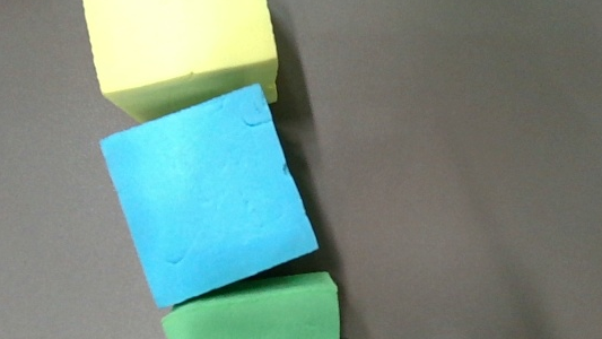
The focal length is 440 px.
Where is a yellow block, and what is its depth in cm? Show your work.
Position in the image: (177, 14)
Edge pixels: (88, 29), (266, 3)
Apparent size = sqrt((266 - 88)^2 + (29 - 3)^2) = 180 px
True size: about 6.1 cm
Depth = focal length * true size / apparent size = 440 * 6.1 / 180 = 14.9 cm
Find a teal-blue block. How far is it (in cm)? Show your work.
Position in the image: (215, 215)
Edge pixels: (178, 112), (238, 279)
Apparent size = sqrt((238 - 178)^2 + (279 - 112)^2) = 177 px
True size: about 6.0 cm
Depth = focal length * true size / apparent size = 440 * 6.0 / 177 = 14.9 cm
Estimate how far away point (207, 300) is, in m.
0.142
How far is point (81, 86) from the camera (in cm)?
20.6
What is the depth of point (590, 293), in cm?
21.3
